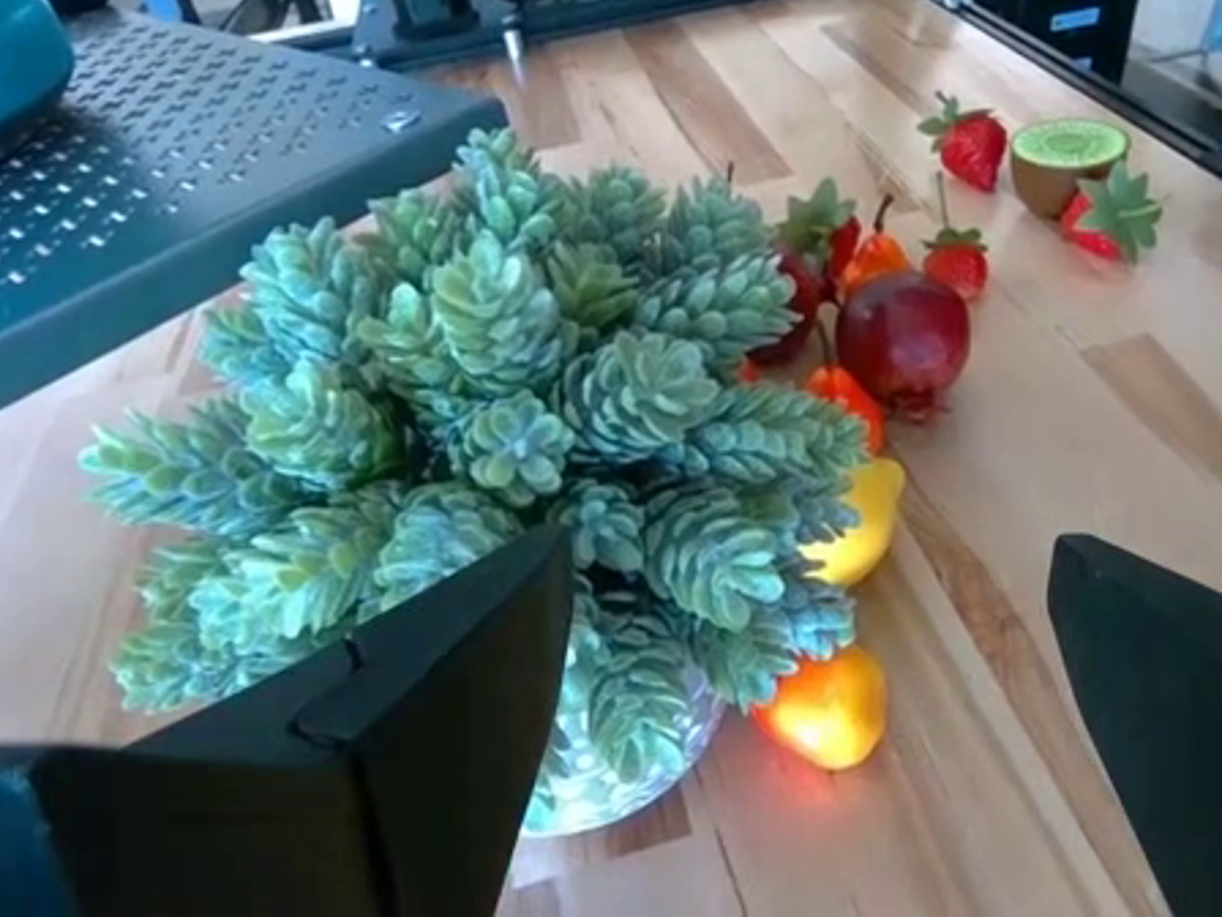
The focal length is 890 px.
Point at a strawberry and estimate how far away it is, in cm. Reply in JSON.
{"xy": [969, 143], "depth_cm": 44.2}
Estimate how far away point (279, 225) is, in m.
0.197
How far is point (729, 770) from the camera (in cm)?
23.6
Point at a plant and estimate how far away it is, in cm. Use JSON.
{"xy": [473, 358], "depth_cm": 14.5}
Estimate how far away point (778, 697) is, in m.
0.230
